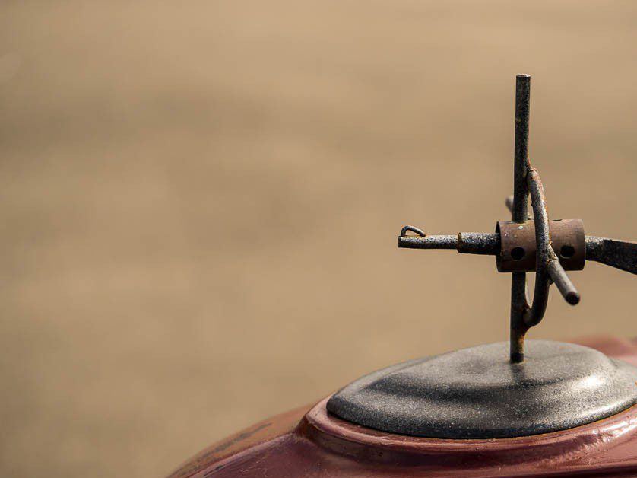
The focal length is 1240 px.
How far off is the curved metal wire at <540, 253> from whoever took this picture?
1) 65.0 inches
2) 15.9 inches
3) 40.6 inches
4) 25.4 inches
2
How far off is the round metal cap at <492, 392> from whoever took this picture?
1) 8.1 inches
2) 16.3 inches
2
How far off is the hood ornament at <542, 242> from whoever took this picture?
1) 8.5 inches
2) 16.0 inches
2
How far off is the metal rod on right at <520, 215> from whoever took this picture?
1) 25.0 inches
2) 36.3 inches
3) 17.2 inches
3
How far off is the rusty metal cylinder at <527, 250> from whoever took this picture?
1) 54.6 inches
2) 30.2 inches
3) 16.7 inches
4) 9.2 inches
3
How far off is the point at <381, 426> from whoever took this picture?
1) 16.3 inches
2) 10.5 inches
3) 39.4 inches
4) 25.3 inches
1
